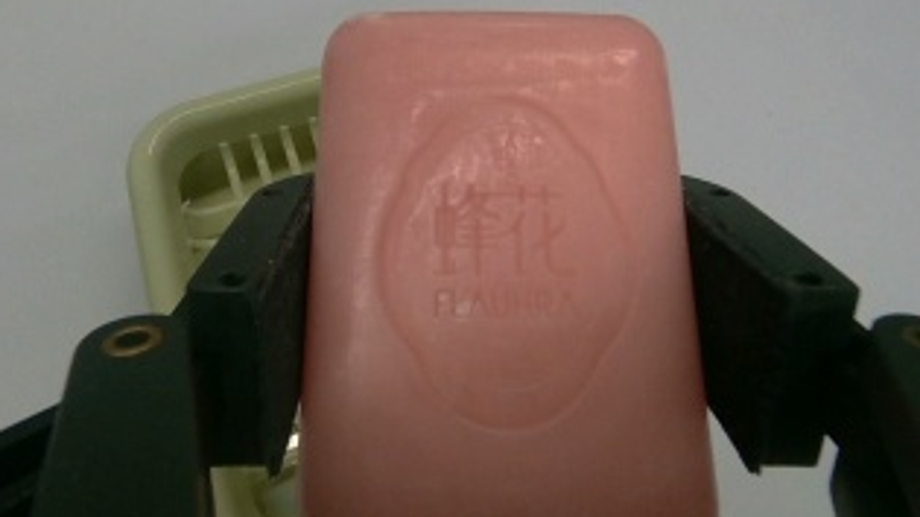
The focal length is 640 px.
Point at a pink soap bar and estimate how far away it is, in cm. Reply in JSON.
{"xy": [503, 404], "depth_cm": 6.8}
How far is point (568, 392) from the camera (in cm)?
6.9
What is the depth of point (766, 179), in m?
0.211
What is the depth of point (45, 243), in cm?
18.7
